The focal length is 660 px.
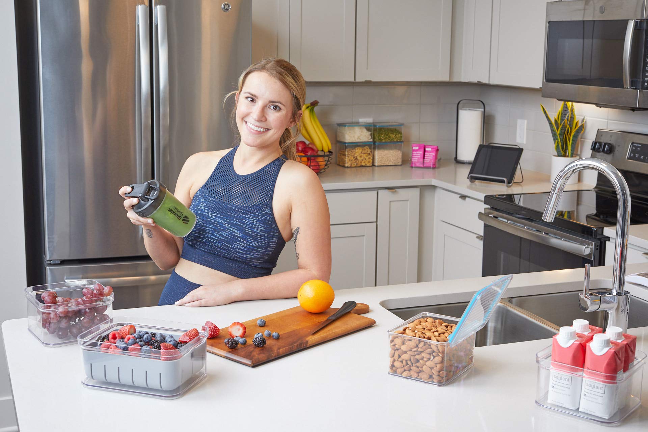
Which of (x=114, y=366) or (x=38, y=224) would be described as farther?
(x=38, y=224)

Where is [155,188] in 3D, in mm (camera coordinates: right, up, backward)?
(-349, 56, -1358)

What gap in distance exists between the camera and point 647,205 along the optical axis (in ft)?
9.39

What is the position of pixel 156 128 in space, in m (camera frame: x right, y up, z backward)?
(-0.72, 0.38, -2.83)

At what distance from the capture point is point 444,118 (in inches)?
167

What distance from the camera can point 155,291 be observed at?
2.96 metres

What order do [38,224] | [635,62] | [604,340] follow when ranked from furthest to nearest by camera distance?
[38,224]
[635,62]
[604,340]

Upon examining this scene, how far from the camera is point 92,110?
2734 millimetres

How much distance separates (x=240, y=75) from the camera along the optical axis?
9.60 ft

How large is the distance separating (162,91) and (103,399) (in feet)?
6.28

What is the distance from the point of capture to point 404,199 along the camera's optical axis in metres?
3.53

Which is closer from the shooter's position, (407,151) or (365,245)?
(365,245)

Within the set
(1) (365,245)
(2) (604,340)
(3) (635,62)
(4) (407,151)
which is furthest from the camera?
(4) (407,151)

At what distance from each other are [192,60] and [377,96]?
153 cm

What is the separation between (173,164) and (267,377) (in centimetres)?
184

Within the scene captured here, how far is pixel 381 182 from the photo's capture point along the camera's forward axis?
3.42m

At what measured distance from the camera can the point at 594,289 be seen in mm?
1804

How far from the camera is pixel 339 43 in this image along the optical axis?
3604 mm

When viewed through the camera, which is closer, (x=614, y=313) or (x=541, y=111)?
(x=614, y=313)

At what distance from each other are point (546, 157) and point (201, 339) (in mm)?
2991

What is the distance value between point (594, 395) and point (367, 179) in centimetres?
245

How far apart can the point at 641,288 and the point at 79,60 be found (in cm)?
223

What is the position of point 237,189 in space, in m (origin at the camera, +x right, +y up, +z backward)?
(-0.24, 0.07, -1.81)
